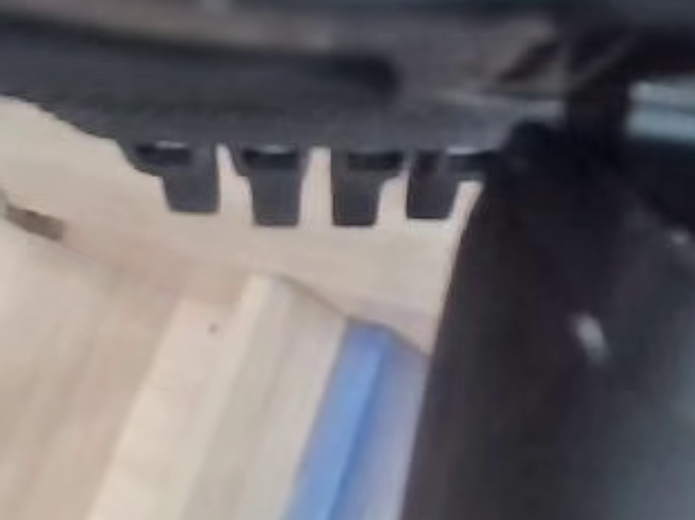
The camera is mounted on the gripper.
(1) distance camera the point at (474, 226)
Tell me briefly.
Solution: From the viewpoint of this photo, the point at (474, 226) is 6.8 cm away.
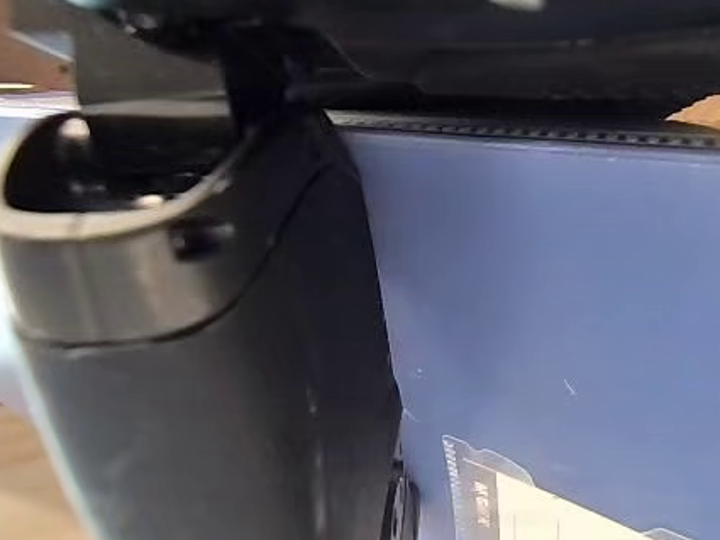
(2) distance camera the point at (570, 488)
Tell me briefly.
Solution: From the viewpoint of this photo, the point at (570, 488) is 8.2 cm away.
